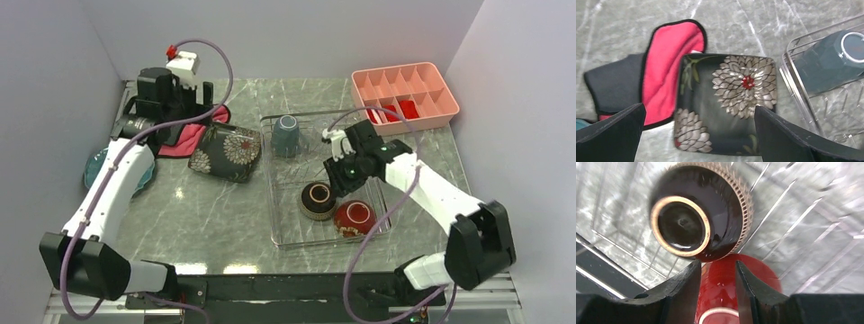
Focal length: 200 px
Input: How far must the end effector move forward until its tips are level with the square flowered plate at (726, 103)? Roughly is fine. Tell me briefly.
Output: 15 cm along the approach axis.
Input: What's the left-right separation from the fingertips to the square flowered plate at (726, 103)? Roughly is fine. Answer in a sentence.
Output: It's 4 cm to the right.
